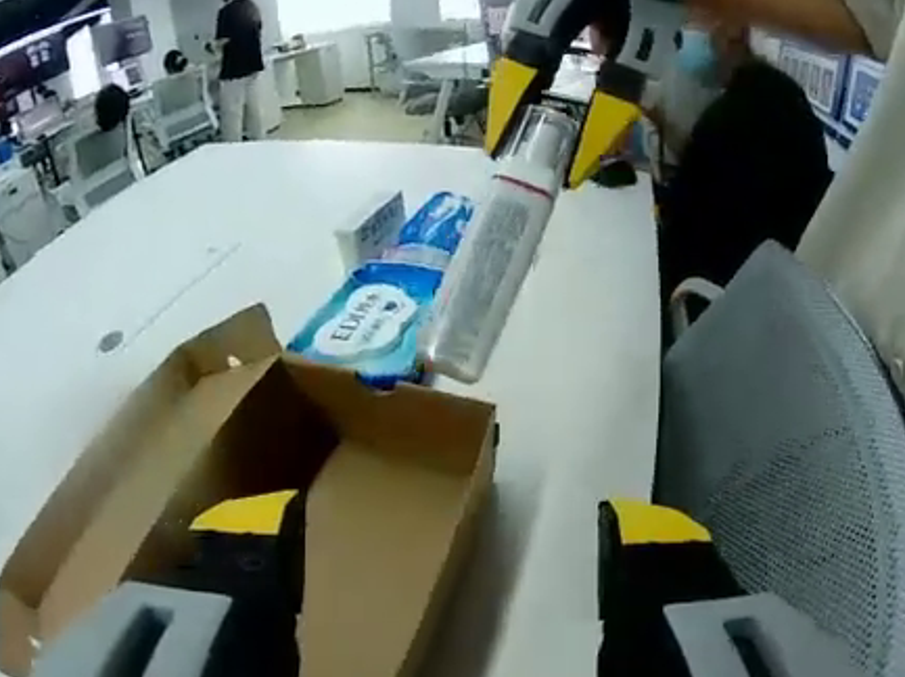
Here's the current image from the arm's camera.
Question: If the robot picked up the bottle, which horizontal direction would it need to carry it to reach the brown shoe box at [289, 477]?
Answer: left

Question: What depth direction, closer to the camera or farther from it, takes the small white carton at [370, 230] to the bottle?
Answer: closer

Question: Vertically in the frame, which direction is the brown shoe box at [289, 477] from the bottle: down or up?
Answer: down

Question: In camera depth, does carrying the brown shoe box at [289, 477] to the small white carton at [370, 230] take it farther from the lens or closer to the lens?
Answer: farther

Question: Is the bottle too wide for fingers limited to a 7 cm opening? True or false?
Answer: False

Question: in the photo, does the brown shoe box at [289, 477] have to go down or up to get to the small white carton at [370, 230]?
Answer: up

